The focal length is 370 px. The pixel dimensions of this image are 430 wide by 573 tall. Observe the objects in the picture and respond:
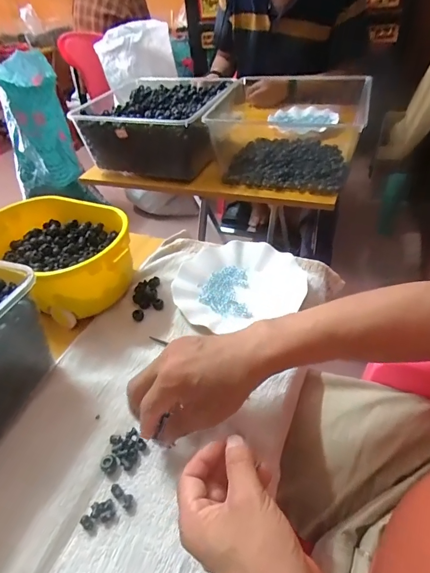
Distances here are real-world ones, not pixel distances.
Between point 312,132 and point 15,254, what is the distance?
0.749 m

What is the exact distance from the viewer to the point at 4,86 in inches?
50.13

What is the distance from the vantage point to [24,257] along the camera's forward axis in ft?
1.769

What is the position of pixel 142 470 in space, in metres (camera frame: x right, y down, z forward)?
(-0.071, 0.181, 0.365)

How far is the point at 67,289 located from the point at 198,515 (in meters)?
0.306

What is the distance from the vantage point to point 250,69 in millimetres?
1368

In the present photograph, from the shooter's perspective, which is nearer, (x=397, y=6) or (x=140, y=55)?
(x=140, y=55)

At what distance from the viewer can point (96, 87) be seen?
6.123 feet

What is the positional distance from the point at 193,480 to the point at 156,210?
152.8 cm

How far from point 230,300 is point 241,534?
1.019 feet

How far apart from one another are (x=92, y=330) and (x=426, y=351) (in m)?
0.402

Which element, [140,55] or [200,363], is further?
[140,55]

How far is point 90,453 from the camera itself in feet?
1.253

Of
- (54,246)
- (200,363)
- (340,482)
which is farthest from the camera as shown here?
(54,246)

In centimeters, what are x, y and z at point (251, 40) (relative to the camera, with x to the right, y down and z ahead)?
(11.8, -80.2, 121.6)

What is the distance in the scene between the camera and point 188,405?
1.072 feet

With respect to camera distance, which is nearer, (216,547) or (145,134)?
(216,547)

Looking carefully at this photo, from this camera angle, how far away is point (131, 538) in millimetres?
323

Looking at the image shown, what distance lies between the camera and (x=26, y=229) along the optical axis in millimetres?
611

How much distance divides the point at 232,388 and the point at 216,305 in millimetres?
199

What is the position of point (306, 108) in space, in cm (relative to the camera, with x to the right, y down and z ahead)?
(24.6, -47.9, 100.0)

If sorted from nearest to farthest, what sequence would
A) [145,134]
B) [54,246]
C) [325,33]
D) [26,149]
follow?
[54,246]
[145,134]
[325,33]
[26,149]

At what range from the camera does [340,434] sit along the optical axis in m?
0.430
